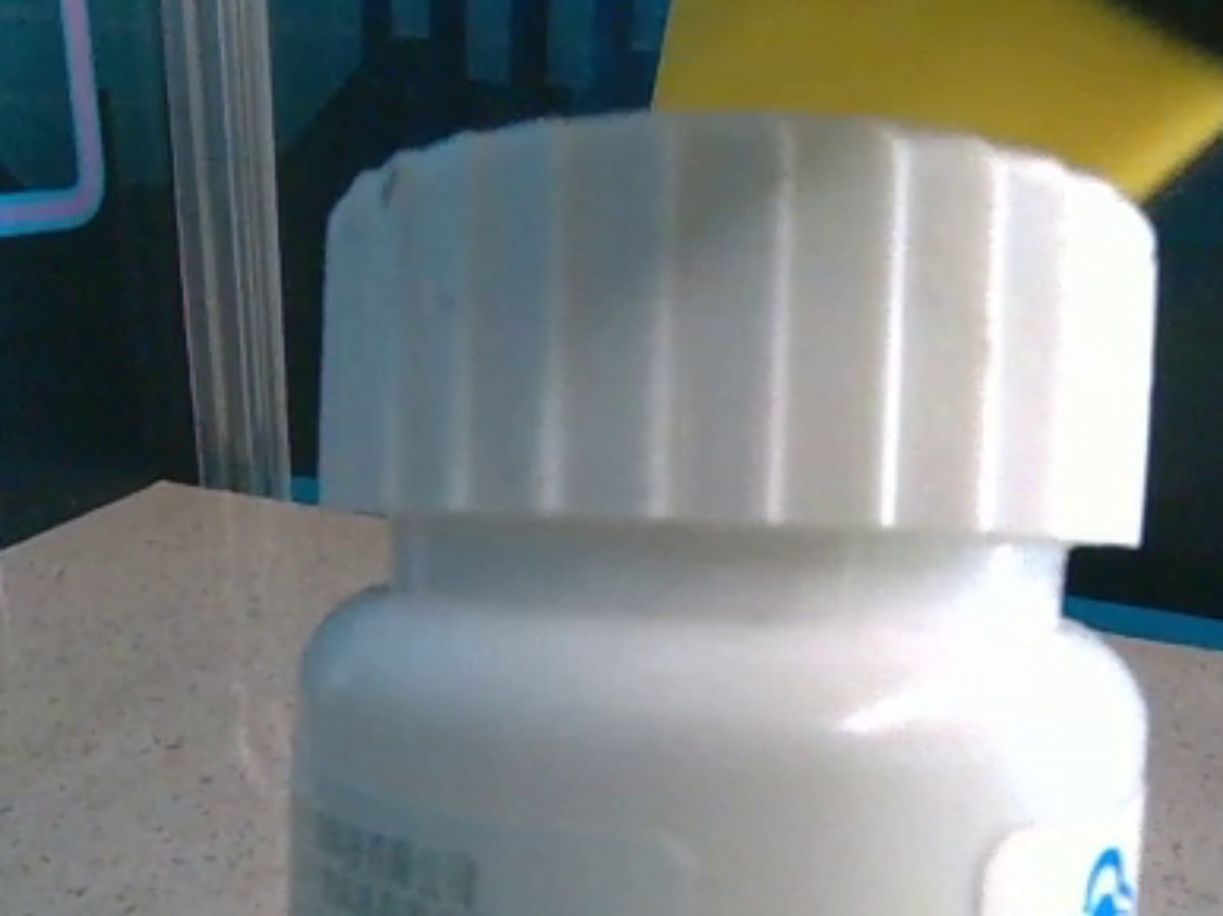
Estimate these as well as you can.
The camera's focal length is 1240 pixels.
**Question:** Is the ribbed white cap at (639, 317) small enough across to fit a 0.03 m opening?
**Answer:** Yes

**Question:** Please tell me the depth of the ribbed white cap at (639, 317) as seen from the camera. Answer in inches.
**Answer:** 2 in

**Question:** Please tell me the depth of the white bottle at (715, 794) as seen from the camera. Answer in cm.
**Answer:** 5 cm

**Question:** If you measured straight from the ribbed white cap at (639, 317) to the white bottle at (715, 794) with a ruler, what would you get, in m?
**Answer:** 0.02 m

